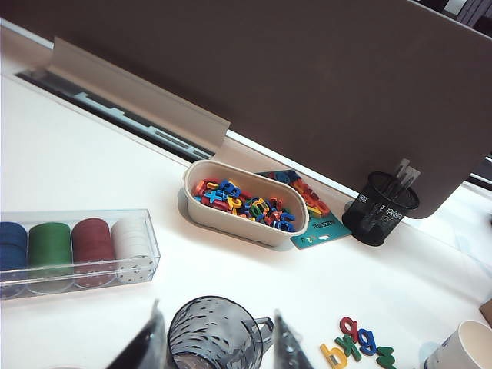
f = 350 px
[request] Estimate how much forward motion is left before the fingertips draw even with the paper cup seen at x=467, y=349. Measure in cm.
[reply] 19.2 centimeters
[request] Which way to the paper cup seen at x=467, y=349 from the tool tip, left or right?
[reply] right
